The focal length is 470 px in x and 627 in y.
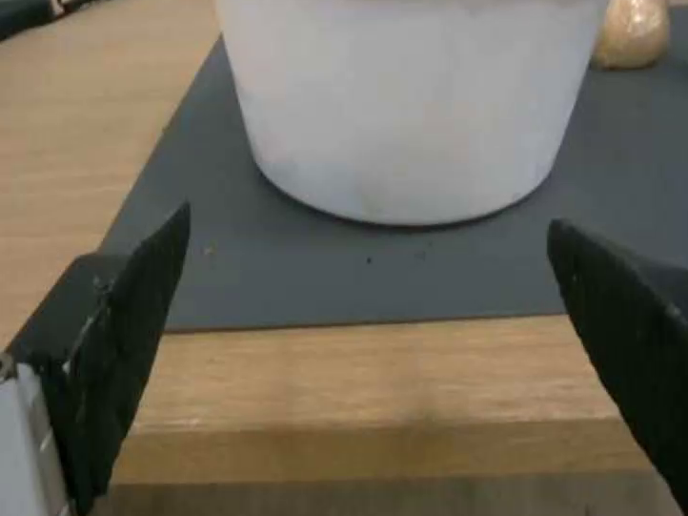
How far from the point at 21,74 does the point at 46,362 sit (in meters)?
0.468

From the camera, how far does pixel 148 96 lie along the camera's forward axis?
1.258 ft

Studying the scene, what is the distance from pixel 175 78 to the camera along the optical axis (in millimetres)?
412

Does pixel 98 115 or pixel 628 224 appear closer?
pixel 628 224

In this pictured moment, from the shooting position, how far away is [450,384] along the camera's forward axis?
0.575 ft

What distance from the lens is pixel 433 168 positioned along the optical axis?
0.211 m

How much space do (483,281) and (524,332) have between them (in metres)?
0.026

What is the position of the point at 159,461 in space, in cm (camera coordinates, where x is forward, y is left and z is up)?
(17.0, 6.8, -5.6)

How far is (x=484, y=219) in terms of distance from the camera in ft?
0.782

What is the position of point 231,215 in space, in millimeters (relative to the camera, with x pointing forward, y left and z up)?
(249, 61, 18)

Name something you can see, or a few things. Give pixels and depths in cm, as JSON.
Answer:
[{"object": "bowl", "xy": [417, 70], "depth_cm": 18.4}]

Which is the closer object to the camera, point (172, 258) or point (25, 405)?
point (25, 405)

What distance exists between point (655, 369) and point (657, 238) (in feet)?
0.549

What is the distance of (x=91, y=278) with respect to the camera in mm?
92

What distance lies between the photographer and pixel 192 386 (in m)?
0.177

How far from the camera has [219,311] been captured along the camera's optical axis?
20.1cm

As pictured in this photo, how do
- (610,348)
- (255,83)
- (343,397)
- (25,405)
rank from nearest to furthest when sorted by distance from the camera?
(25,405), (610,348), (343,397), (255,83)

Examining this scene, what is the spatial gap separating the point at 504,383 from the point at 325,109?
112mm
